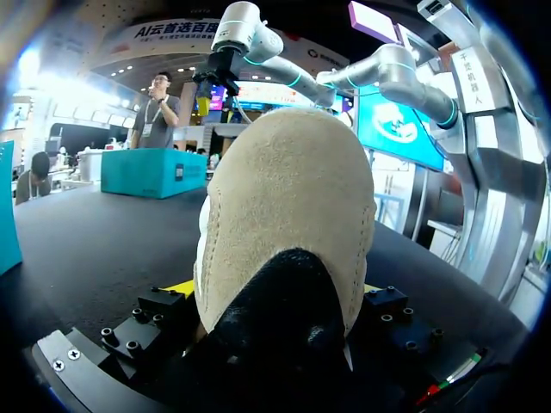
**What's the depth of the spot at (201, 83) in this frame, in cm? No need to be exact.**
29 cm

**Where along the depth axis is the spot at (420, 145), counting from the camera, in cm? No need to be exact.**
125 cm

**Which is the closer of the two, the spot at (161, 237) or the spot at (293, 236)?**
the spot at (293, 236)

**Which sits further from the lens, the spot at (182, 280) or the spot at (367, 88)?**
the spot at (367, 88)

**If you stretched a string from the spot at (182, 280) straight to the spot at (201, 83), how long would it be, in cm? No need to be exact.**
37 cm

